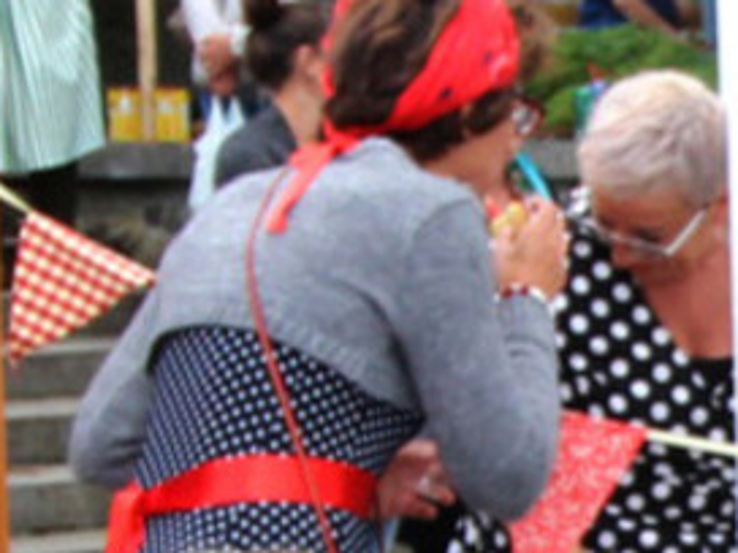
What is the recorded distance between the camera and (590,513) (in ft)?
14.7

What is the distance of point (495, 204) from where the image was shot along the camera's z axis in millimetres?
4743

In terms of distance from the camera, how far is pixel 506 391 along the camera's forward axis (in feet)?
13.9

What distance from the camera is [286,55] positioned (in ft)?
16.9

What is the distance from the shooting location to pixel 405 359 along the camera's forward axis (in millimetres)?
4353

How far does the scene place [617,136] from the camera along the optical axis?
439cm

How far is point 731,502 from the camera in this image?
458 centimetres

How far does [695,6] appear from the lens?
51.2 feet

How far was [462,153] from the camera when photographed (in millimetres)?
4500
